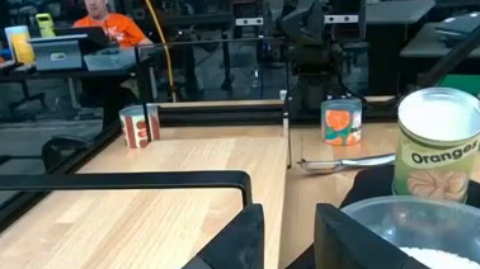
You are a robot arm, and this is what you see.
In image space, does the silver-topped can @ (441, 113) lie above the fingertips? Yep
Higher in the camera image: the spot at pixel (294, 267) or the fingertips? The fingertips
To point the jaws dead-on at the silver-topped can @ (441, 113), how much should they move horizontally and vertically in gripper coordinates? Right: 147mm, then down: 33mm
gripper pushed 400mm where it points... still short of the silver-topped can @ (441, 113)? Nope
